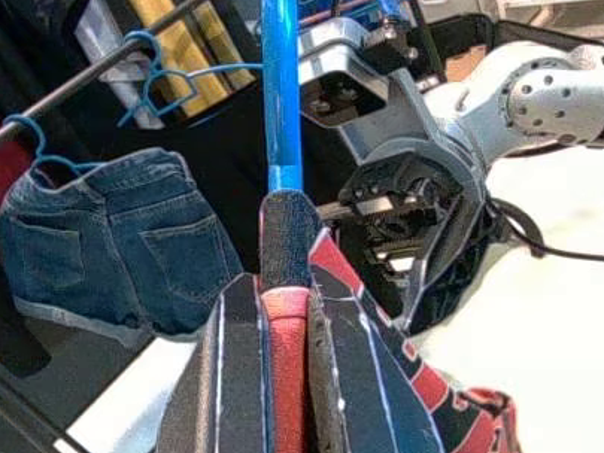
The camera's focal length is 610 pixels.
What's the camera depth reading for the surface at (3, 76)? I need it in cm. Number only.
83.7
What's the camera depth reading for the surface at (349, 450)? I need it in cm. Number only.
6.9
What's the camera depth reading for the surface at (206, 37)? I need it in cm. Number only.
89.2
What's the camera depth reading for the surface at (21, 2)? I need it in cm. Number only.
86.0
What's the camera depth reading for the surface at (219, 361)? I need it in cm. Number only.
7.6
What's the camera depth reading for the surface at (121, 184)? I need it in cm. Number only.
79.5
Can you tell how far the surface at (94, 307) is from the camera? I need it in cm. Number only.
87.1
Tell me the distance between the surface at (3, 76) and the surface at (219, 361). I need it in cm. Number only.
90.2
